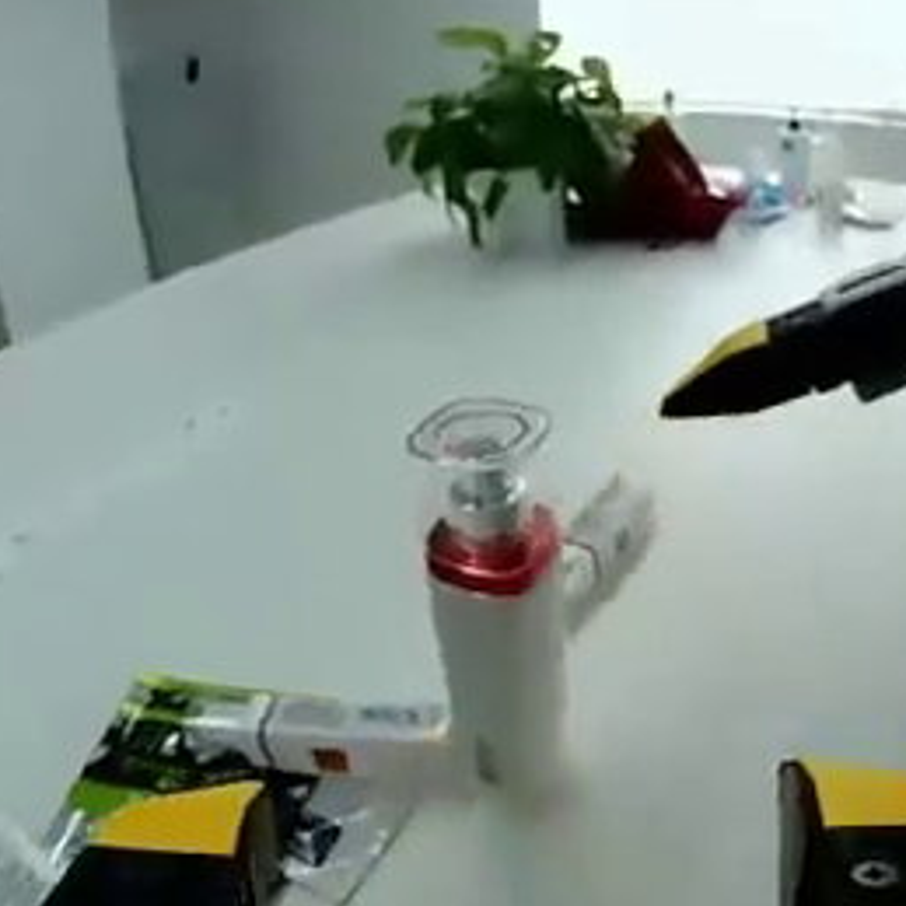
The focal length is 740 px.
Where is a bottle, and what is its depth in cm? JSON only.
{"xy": [491, 547], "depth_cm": 22.7}
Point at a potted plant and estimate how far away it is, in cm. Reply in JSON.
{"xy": [529, 145], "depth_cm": 99.6}
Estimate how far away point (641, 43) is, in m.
2.253
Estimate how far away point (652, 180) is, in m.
1.075
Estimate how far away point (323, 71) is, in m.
2.761
